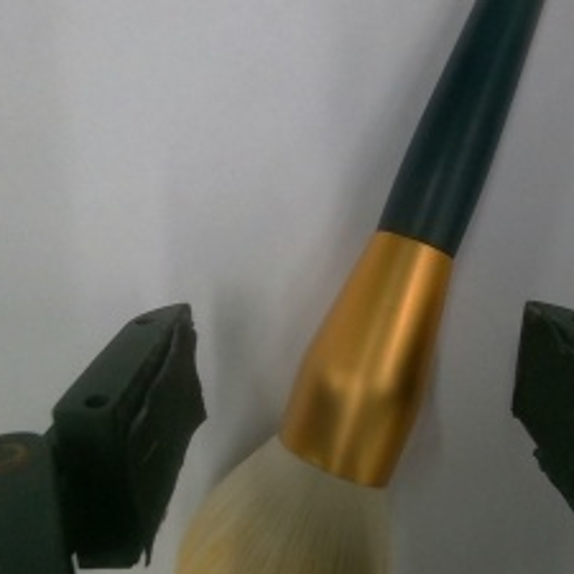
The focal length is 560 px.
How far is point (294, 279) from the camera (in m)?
0.125
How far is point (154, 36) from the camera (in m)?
0.121
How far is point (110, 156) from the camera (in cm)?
12.3
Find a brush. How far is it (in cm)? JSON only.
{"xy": [287, 542], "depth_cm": 9.5}
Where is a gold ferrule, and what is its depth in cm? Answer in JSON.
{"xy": [366, 368], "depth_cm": 10.2}
